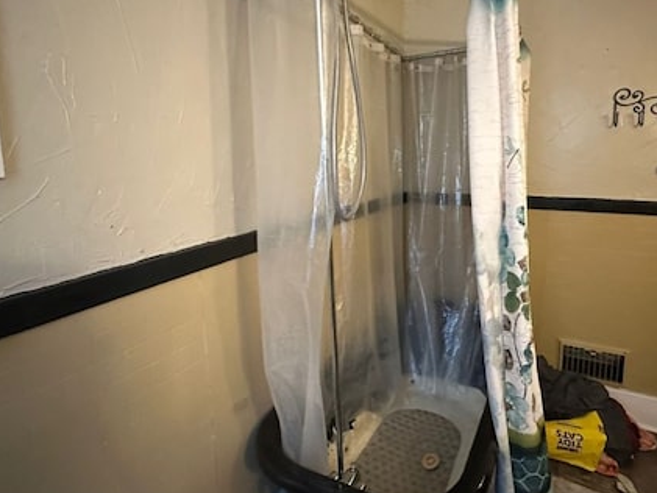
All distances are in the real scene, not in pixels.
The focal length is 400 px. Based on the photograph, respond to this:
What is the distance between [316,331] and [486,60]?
0.81 m

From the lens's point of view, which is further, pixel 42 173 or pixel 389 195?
pixel 389 195

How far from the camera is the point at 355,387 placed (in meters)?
1.44

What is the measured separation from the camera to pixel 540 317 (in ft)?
6.15

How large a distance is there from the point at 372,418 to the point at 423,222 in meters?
0.76

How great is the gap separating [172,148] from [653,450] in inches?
85.4

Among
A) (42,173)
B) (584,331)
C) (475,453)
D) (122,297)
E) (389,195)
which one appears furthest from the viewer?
(584,331)

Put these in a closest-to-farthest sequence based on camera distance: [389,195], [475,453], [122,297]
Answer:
1. [122,297]
2. [475,453]
3. [389,195]

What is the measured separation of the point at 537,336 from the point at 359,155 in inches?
54.5

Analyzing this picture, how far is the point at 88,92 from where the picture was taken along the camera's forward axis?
2.52 feet

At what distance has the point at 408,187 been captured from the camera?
1549 mm

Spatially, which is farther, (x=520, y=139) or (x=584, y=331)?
(x=584, y=331)

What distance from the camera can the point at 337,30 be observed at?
2.83 ft

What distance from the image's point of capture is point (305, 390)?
109cm

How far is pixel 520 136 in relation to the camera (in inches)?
37.0

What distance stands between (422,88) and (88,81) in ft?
3.64

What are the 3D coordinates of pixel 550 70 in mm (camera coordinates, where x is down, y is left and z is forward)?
(-784, -992, 1608)

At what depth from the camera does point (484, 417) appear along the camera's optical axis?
3.92ft

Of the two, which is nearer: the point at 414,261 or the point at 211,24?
the point at 211,24

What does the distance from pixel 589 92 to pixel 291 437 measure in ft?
5.73

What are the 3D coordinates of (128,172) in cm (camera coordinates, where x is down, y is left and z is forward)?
(-16, 40, 86)

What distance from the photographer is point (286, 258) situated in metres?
1.01

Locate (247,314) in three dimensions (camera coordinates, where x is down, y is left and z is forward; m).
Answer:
(0.18, 0.22, 1.18)
